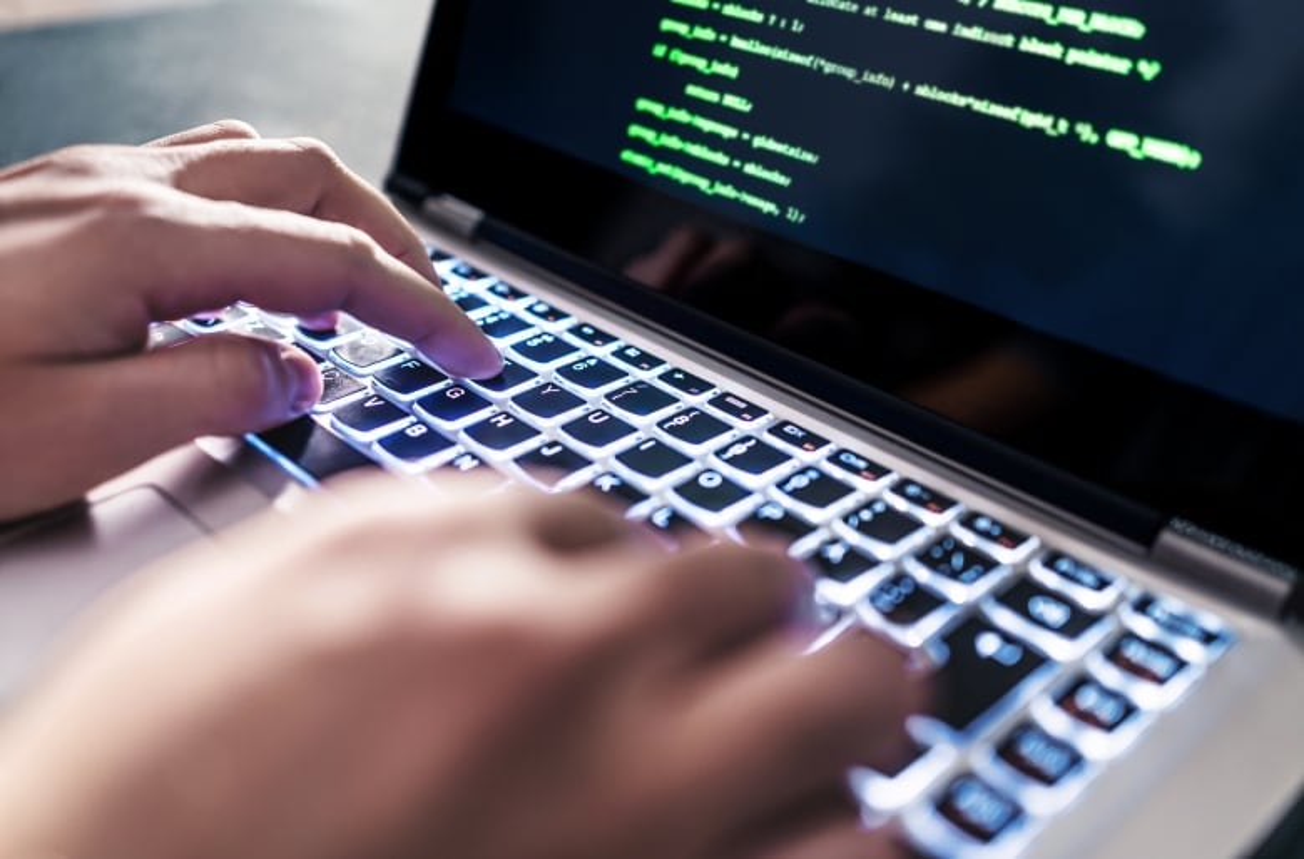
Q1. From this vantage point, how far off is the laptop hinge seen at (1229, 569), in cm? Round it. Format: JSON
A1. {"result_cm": 27}

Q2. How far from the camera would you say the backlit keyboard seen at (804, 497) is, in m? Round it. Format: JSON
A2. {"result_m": 0.29}

